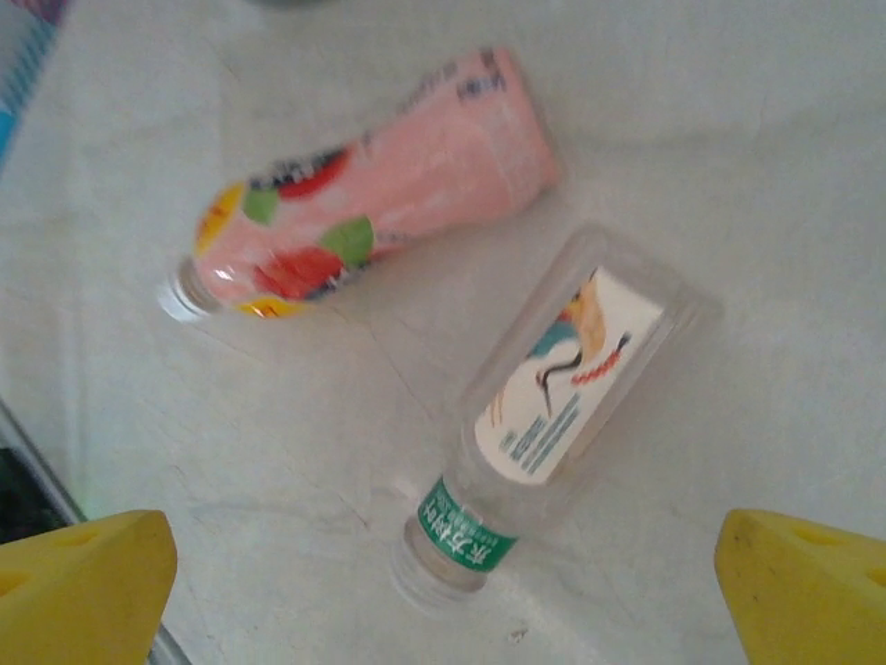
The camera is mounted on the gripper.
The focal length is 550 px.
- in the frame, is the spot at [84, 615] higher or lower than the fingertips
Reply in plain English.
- The spot at [84, 615] is lower in the frame.
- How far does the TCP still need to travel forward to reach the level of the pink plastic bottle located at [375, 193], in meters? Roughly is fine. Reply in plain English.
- The approach depth from the fingertips to the pink plastic bottle located at [375, 193] is about 0.16 m.
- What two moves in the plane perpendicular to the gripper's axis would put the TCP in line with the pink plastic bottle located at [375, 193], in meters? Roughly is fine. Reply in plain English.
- In the gripper's own frame, pointing the fingers straight at the pink plastic bottle located at [375, 193] calls for a shift of 0.03 m left and 0.03 m up.
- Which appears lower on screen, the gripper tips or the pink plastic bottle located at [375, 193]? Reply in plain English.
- In the picture, the gripper tips appear lower than the pink plastic bottle located at [375, 193].
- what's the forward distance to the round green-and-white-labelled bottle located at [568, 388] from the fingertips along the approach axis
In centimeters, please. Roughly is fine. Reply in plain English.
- Ignoring sideways offset, the round green-and-white-labelled bottle located at [568, 388] is ahead of the fingertips along the tool axis by 9 cm.
